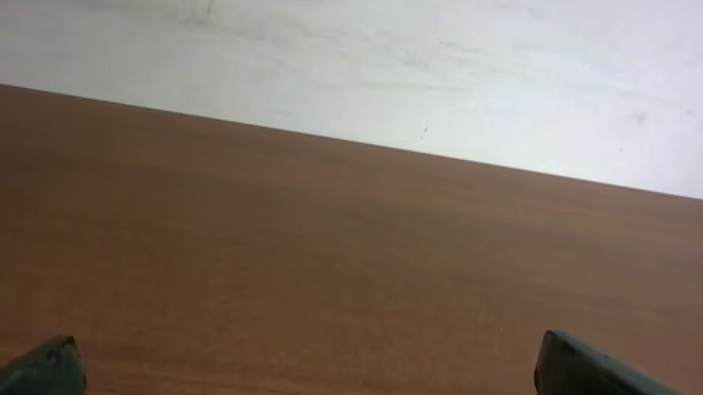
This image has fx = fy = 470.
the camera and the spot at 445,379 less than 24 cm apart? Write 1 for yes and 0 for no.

0

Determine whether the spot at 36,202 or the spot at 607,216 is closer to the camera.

the spot at 36,202

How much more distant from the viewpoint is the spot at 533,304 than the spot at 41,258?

7.5 cm

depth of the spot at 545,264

46.9 cm

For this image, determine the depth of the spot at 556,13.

56.4 cm

